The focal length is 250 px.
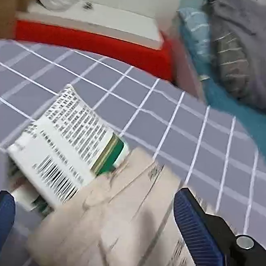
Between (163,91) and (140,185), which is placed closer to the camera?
(140,185)

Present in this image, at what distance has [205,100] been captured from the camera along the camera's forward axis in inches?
34.82

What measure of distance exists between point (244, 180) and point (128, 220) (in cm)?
13.7

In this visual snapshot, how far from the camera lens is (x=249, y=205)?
0.661 feet

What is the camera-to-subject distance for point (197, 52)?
3.546 ft

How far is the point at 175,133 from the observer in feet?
0.76

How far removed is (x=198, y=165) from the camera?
0.21m

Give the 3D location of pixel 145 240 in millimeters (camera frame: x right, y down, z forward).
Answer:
(8, 60, 133)

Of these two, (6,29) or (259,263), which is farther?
(6,29)

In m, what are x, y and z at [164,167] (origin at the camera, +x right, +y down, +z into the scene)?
(0.022, 0.023, 0.172)

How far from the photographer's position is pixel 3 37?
0.83 m

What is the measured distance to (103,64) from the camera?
0.27m

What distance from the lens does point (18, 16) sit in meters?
0.95

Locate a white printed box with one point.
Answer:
(66,144)

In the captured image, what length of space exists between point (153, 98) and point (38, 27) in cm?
94.8

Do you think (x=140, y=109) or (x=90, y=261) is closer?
(x=90, y=261)

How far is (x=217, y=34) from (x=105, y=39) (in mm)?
496

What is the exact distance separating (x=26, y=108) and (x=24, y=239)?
10.8 centimetres
